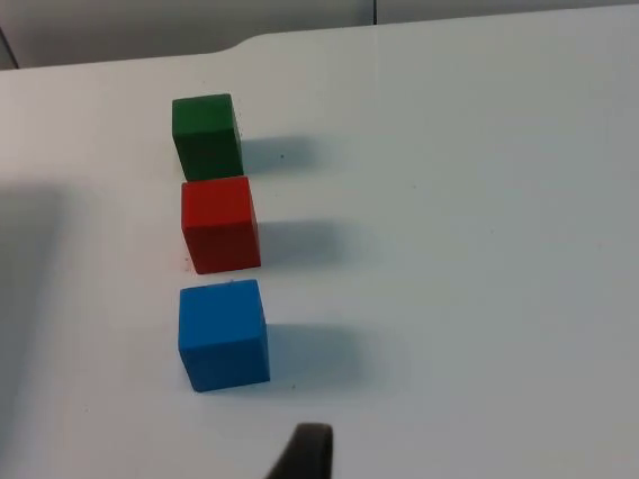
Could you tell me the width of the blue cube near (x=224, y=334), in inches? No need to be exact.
The width across the blue cube near (x=224, y=334) works out to 2 in.
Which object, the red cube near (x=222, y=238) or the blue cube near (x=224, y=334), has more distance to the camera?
Seen from the camera, of the red cube near (x=222, y=238) and the blue cube near (x=224, y=334) the further one is the red cube.
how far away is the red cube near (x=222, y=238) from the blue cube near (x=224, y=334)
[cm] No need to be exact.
The vector from the blue cube near (x=224, y=334) to the red cube near (x=222, y=238) has a length of 10 cm.
